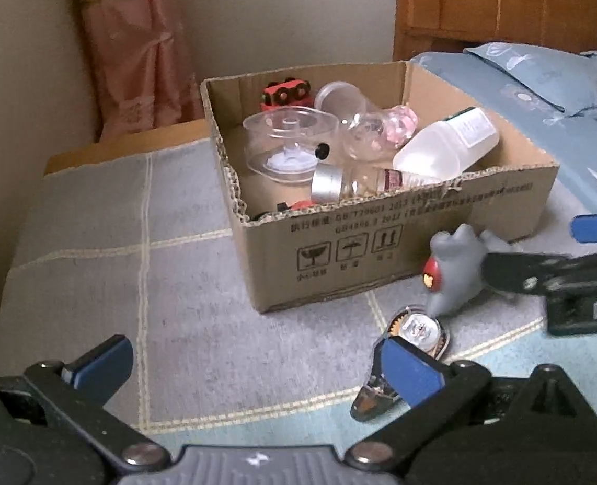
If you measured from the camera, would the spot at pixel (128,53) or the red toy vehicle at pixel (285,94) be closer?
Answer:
The red toy vehicle at pixel (285,94)
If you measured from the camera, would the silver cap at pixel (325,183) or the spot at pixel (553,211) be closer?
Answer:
The silver cap at pixel (325,183)
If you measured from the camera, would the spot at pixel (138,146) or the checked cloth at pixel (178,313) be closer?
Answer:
The checked cloth at pixel (178,313)
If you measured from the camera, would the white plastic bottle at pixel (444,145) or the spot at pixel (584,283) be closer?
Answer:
The spot at pixel (584,283)
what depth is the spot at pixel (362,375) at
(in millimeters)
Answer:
220 millimeters
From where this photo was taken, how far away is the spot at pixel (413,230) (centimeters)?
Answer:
23.9 centimeters
